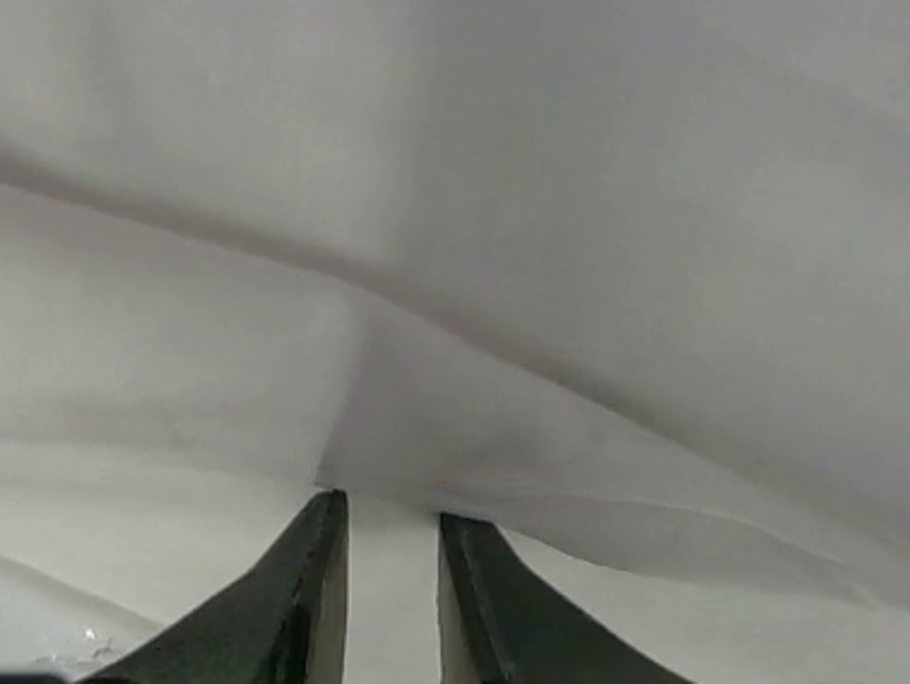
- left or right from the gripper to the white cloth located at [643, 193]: right
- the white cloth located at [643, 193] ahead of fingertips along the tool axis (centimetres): 1.8
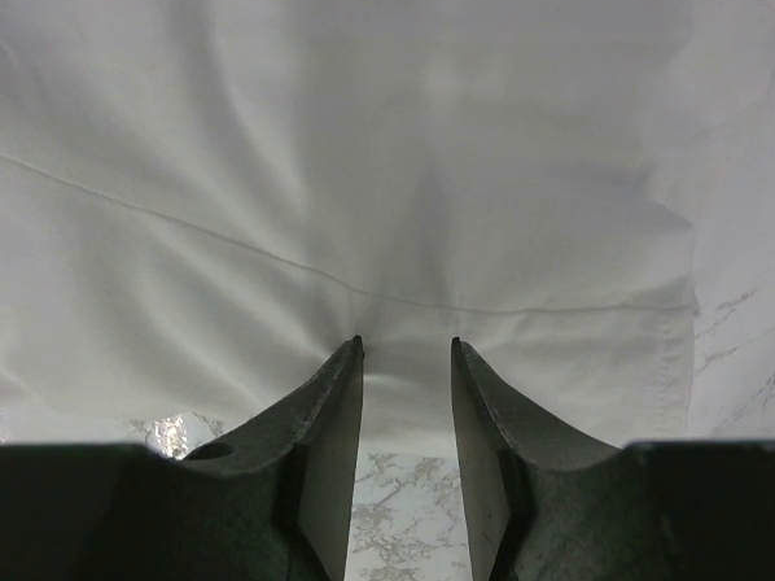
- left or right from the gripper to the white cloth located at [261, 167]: left
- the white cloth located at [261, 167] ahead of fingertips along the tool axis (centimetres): 2.9
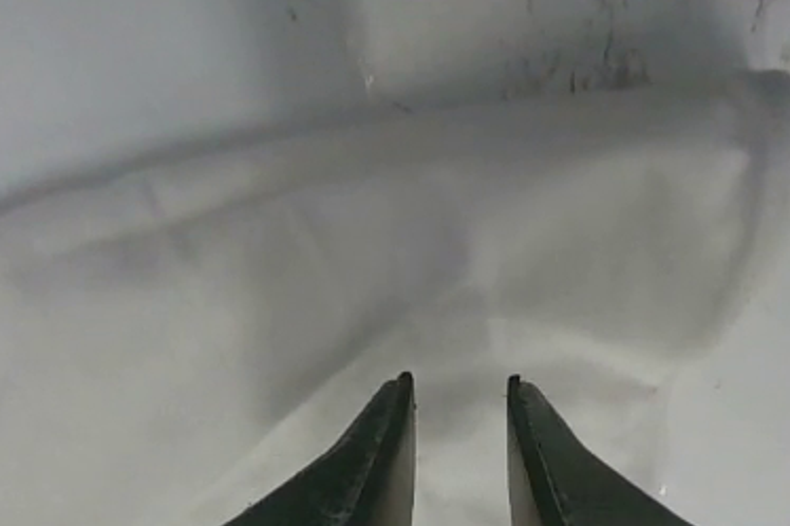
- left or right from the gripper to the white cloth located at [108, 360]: left
